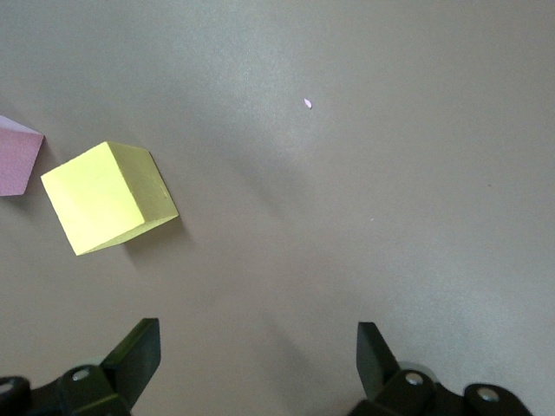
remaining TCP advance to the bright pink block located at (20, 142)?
12 centimetres
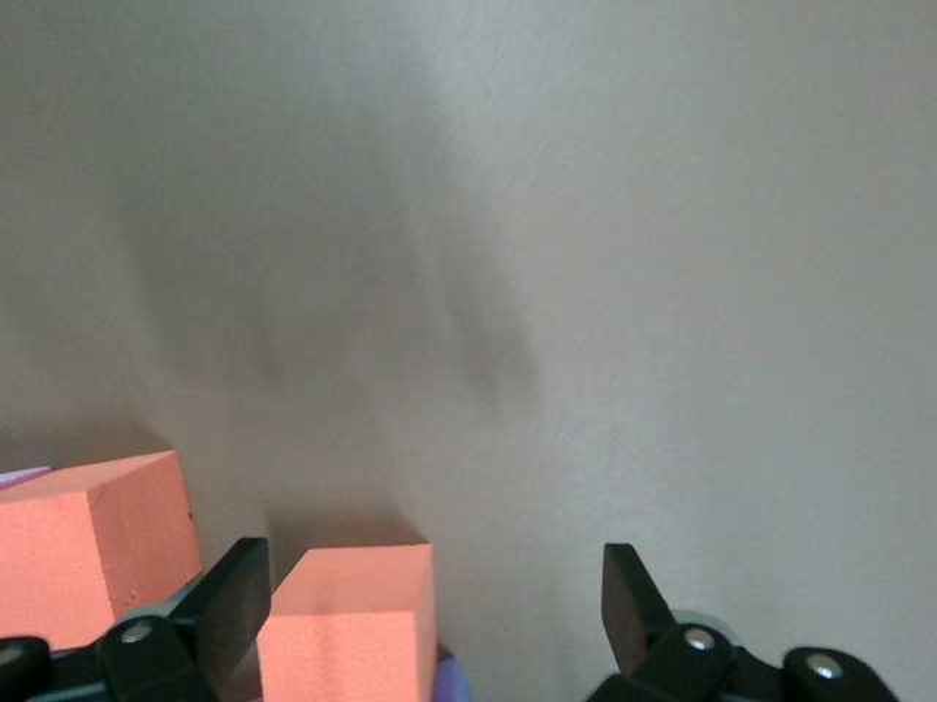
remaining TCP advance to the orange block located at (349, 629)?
2 centimetres
